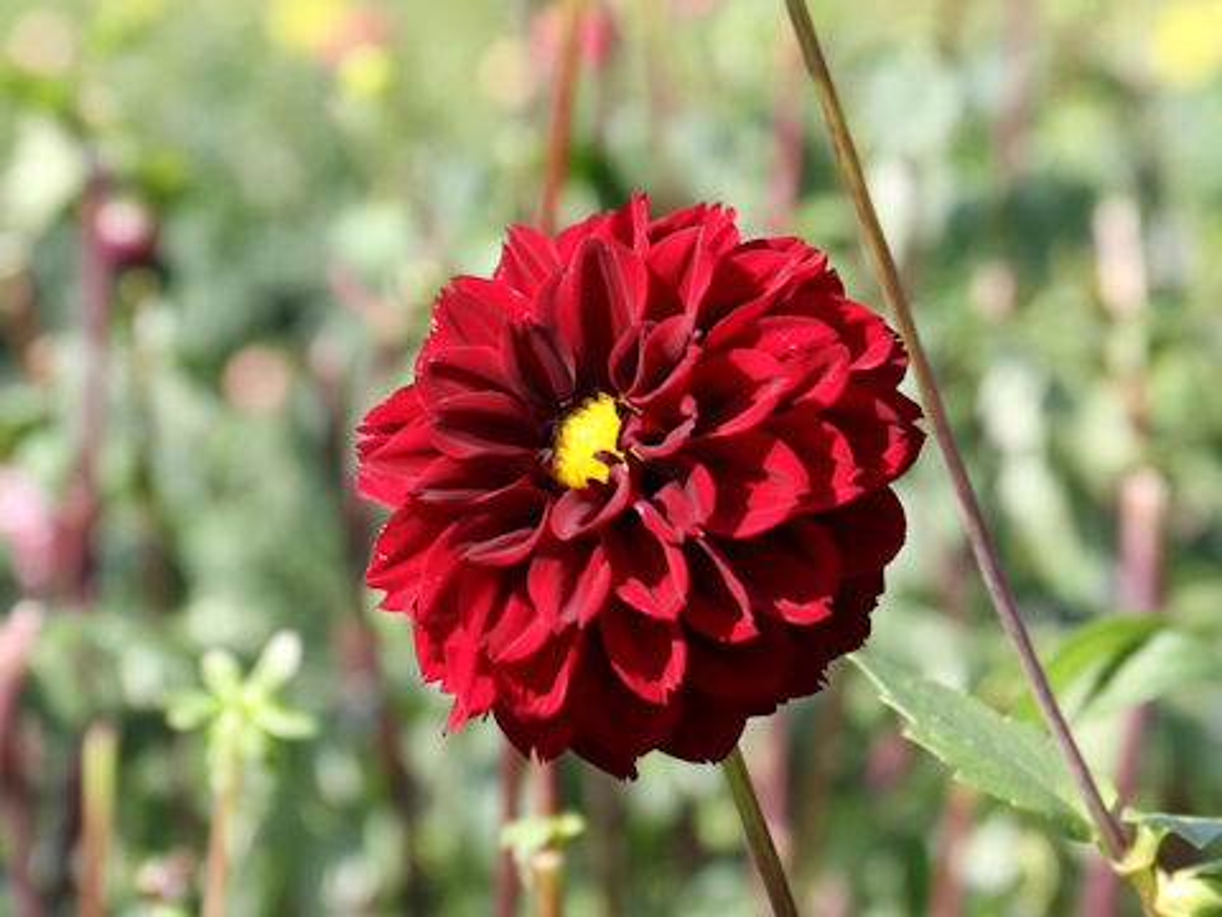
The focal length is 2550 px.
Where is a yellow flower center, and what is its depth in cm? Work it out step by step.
Location: (586, 441)
Endpoints: (566, 485), (604, 393)
Size in the image = sqrt((604 - 566)^2 + (485 - 393)^2) = 100 px
Actual size ≈ 1.7 cm
Distance = focal length * actual size / size in the image = 2550 * 1.7 / 100 = 43.4 cm
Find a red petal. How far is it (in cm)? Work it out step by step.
Location: (596, 304)
Endpoints: (584, 380), (612, 243)
Size in the image = sqrt((612 - 584)^2 + (380 - 243)^2) = 140 px
Actual size ≈ 2.3 cm
Distance = focal length * actual size / size in the image = 2550 * 2.3 / 140 = 41.9 cm
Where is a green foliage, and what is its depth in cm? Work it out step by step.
Location: (981, 745)
Endpoints: (854, 655), (1093, 829)
Size in the image = sqrt((1093 - 854)^2 + (829 - 655)^2) = 296 px
Actual size ≈ 5.1 cm
Distance = focal length * actual size / size in the image = 2550 * 5.1 / 296 = 43.9 cm
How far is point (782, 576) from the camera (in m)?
0.401
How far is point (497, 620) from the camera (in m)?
0.405
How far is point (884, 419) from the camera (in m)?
0.407
